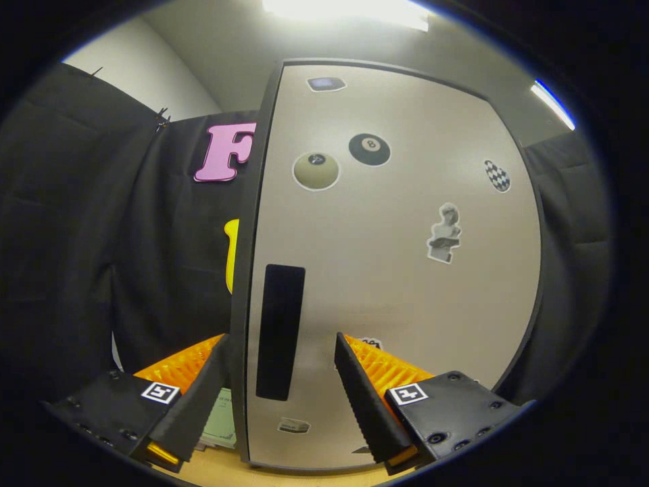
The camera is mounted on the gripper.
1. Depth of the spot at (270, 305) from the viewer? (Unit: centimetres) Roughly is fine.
Roughly 15 cm
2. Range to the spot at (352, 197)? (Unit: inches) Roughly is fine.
Roughly 7 in
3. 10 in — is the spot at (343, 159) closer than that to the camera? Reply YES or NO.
YES
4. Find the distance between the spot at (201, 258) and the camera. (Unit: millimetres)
Roughly 488 mm
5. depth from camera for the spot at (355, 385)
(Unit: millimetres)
Roughly 93 mm
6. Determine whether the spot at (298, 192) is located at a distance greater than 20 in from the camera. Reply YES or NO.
NO
